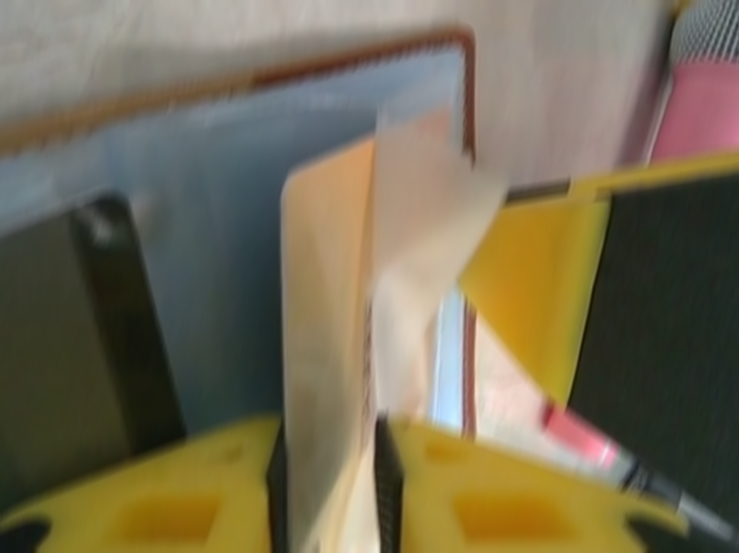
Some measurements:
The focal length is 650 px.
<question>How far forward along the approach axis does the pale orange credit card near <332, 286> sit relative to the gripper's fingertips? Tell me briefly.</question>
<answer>Around 12 millimeters forward.</answer>
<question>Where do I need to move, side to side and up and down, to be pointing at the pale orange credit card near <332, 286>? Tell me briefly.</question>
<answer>Correction is 0 millimeters to the left and 20 millimeters up.</answer>
